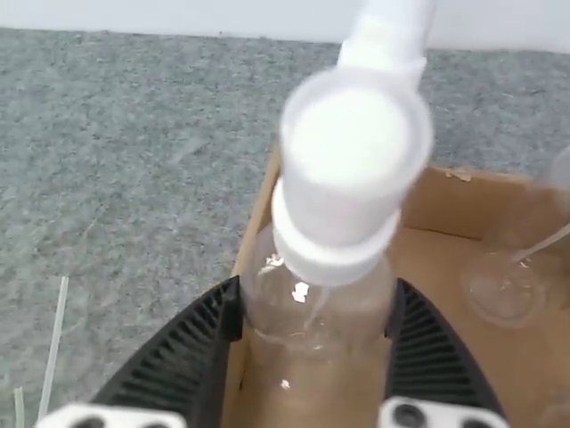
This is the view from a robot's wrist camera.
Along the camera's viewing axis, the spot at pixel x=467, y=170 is 17.8cm out.
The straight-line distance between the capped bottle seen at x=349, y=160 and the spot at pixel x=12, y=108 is 32.1cm.
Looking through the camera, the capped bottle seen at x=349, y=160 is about 5.1cm away.
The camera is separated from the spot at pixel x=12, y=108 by 28.6cm.
